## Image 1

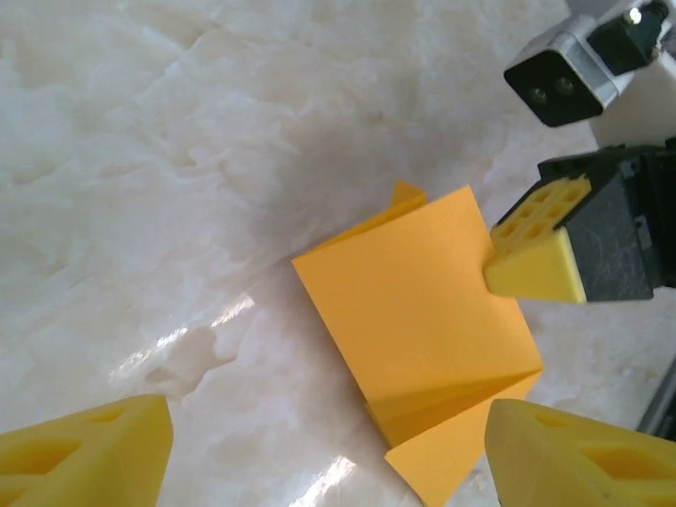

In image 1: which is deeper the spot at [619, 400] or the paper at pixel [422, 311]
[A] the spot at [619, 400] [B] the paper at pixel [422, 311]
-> A
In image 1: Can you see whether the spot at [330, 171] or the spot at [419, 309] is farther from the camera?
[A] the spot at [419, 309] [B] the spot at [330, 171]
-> B
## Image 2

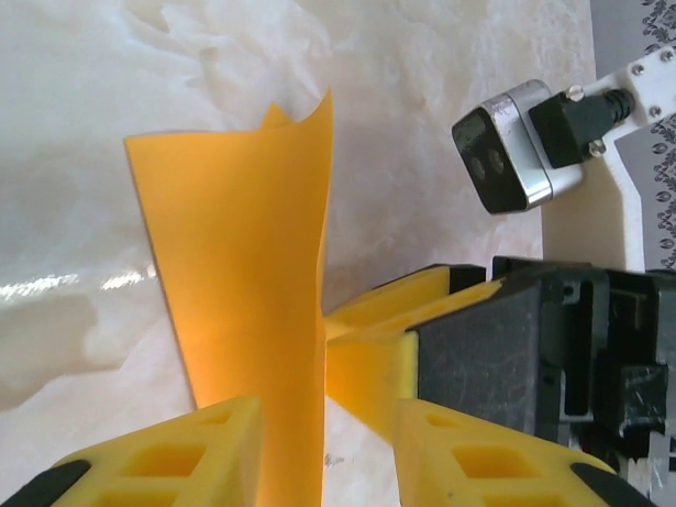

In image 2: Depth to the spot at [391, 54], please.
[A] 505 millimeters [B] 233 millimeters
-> B
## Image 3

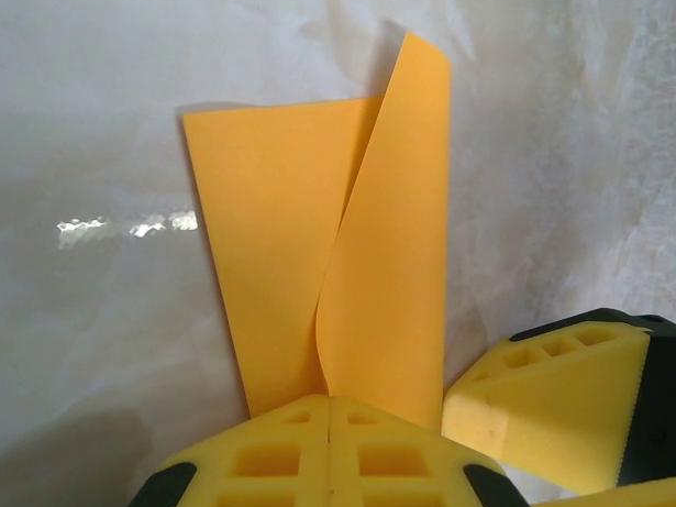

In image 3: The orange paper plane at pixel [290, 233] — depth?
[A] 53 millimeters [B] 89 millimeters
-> B
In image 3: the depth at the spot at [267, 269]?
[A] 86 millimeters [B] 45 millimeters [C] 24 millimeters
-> A
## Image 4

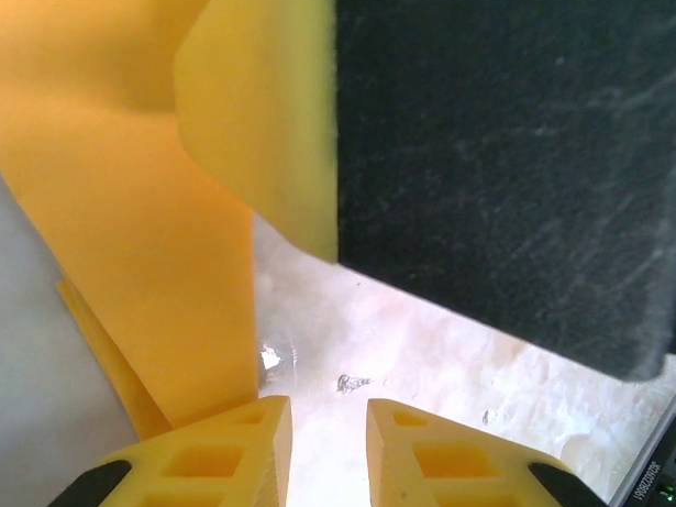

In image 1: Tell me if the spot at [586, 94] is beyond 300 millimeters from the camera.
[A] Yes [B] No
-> B
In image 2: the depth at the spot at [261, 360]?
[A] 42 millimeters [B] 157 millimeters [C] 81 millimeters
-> B
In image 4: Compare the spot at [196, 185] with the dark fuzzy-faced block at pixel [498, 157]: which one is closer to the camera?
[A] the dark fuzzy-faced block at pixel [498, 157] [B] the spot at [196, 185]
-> A
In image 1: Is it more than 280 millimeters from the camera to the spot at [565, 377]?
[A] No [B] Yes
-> B
